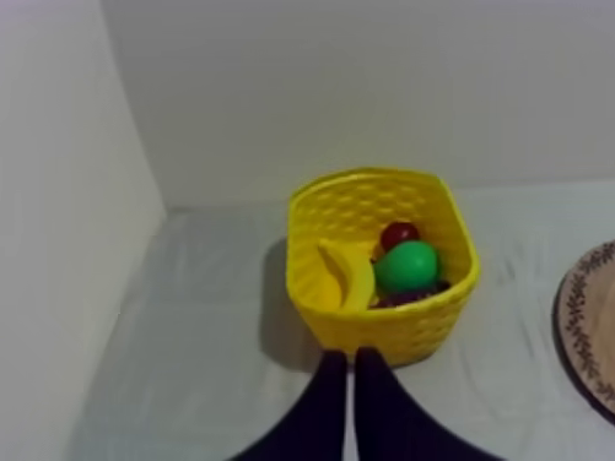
Distance (the small red fruit at pixel 399,233, the green pear at pixel 408,264) (mm) ... 72
distance from camera to the banana at pixel 350,276 (mm) ... 547
the spot at pixel 172,151 depth value (mm) ... 717
the spot at pixel 578,77 camera depth (mm) ... 578
camera-to-spot at pixel 93,79 distance (mm) ... 571
the green pear at pixel 408,264 vs the basket at pixel 390,339 nearer ... basket
the small red fruit at pixel 399,233 depth value (mm) ... 576
d(the banana at pixel 350,276, the basket at pixel 390,339) (mm) ... 134
